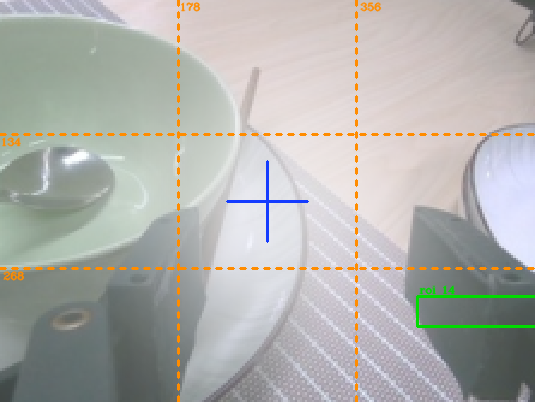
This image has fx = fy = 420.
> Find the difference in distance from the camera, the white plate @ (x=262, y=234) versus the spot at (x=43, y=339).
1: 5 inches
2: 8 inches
1: 5 inches
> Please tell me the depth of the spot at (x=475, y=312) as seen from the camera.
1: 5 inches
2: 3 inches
2: 3 inches
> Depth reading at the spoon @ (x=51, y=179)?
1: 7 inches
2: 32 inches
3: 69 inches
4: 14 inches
1: 7 inches
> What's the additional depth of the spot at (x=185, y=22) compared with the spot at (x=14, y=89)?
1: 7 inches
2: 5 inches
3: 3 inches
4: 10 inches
1: 7 inches
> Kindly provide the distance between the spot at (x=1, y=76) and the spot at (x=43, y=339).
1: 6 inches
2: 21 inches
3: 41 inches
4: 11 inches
1: 6 inches
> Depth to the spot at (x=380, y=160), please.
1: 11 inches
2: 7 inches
1: 11 inches
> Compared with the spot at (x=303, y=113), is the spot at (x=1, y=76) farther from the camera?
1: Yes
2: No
2: No
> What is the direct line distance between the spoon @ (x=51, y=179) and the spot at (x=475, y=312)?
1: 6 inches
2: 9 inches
1: 6 inches
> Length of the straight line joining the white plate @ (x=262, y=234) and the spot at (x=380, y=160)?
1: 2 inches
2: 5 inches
2: 5 inches
